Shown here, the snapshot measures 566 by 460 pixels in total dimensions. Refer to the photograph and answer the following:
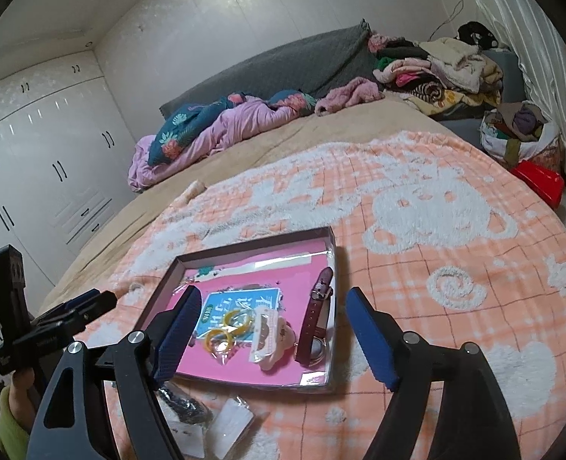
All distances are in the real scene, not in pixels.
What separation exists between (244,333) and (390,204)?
0.314 m

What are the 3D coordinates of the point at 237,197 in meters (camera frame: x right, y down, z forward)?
(-0.128, -0.093, 0.647)

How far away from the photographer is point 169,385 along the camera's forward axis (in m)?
0.213

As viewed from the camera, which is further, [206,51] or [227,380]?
[206,51]

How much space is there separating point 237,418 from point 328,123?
3.682 feet

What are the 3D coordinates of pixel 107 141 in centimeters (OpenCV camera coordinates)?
(-205.7, -105.6, 201.9)

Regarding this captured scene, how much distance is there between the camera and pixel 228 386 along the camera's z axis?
0.201m

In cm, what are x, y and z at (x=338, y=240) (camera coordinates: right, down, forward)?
(8.7, 1.7, 35.9)

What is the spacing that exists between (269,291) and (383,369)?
25.9 cm

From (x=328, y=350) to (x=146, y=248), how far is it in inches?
23.99

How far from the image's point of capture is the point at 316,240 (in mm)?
352

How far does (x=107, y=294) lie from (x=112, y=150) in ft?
9.376

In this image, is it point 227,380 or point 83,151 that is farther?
point 83,151

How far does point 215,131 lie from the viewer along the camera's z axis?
1.399m

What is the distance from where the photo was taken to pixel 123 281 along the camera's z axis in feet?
1.482

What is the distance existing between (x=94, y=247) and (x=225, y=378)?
1.195 metres

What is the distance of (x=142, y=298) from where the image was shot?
412mm

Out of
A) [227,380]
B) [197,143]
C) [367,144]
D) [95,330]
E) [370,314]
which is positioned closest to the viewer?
[370,314]

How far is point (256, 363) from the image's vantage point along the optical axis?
215 mm

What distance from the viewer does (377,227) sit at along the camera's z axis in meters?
0.346

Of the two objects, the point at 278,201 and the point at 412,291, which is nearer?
the point at 412,291

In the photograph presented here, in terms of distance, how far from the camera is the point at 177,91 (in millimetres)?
1986

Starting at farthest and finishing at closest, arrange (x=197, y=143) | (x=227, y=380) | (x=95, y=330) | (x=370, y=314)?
(x=197, y=143) > (x=95, y=330) > (x=227, y=380) > (x=370, y=314)
